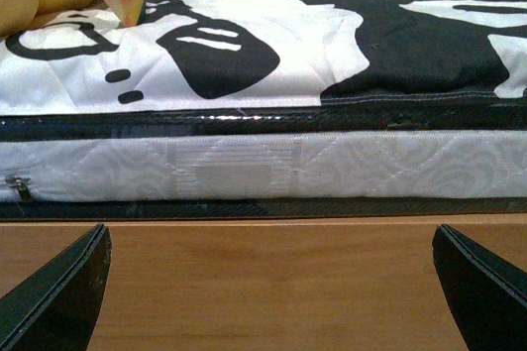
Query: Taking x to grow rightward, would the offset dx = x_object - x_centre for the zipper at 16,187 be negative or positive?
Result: negative
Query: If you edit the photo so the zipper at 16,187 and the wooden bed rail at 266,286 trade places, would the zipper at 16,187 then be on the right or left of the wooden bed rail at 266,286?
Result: right
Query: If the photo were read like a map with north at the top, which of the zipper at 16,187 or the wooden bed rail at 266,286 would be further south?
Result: the wooden bed rail
